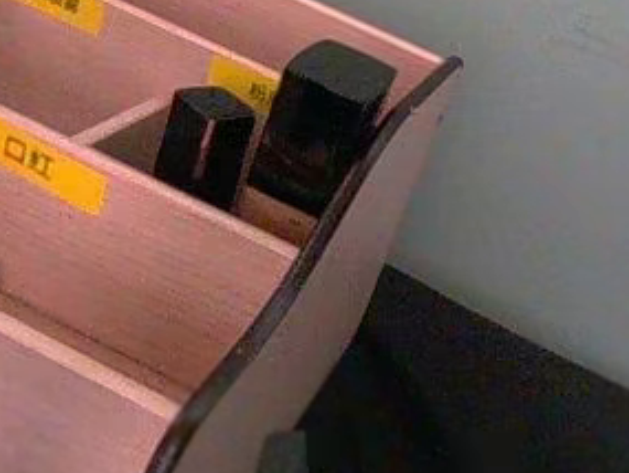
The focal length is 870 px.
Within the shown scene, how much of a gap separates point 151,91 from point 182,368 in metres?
0.098

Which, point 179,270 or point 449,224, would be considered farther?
point 449,224

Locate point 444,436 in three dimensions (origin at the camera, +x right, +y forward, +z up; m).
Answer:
(0.053, 0.351, -0.080)

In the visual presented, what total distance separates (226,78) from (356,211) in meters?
0.074

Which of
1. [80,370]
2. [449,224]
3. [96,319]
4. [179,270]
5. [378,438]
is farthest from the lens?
[449,224]

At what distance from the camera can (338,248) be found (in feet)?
0.844

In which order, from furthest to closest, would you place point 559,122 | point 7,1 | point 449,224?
point 449,224 > point 559,122 > point 7,1

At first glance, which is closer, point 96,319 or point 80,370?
point 80,370

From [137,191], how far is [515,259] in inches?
9.21

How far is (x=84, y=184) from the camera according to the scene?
26.1 cm

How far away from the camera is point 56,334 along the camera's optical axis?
11.14 inches

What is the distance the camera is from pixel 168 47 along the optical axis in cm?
30.1

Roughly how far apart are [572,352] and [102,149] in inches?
10.57

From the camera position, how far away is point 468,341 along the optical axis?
40.9 centimetres

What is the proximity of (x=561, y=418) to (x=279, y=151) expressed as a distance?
0.671 feet

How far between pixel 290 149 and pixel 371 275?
0.106m

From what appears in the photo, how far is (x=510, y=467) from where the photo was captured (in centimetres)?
34.7

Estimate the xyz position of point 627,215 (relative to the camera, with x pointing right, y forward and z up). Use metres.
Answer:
(0.149, 0.398, 0.010)

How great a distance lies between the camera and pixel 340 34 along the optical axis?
0.329 m

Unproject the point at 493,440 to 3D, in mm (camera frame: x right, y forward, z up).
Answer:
(74, 357, -84)

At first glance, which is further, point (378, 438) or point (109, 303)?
point (378, 438)

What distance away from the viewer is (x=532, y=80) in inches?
15.36

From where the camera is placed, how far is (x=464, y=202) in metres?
0.430
